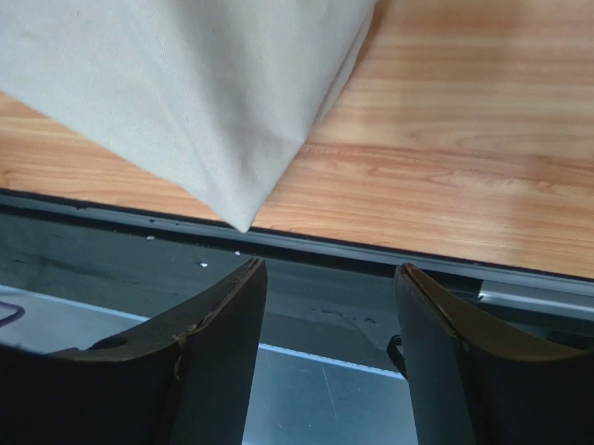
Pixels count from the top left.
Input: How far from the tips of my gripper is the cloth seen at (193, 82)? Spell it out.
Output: nine centimetres
